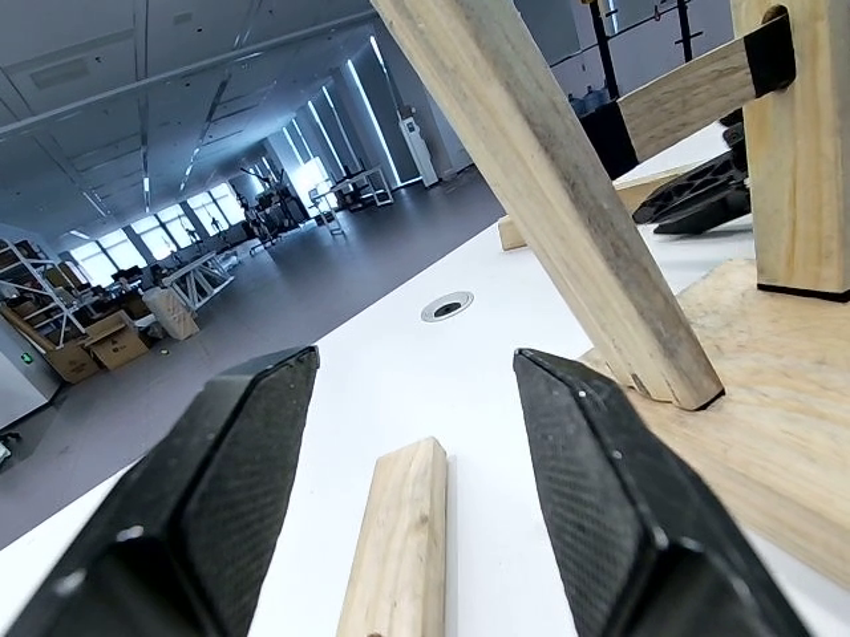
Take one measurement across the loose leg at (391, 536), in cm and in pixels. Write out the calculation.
True size ~ 4.0 cm
Edge pixels: (359, 534), (447, 541)
Size in the image = sqrt((447 - 359)**2 + (541 - 534)**2) = 88 px
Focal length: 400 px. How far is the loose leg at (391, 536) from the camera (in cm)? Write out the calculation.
Distance = focal length * true size / size in the image = 400 * 4.0 / 88 = 18.2 cm
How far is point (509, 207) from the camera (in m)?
0.15
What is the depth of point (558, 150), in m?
0.13
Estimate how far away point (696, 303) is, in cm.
20.5
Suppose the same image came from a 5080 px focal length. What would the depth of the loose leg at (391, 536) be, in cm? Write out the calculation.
Distance = focal length * true size / size in the image = 5080 * 4.0 / 88 = 230.9 cm
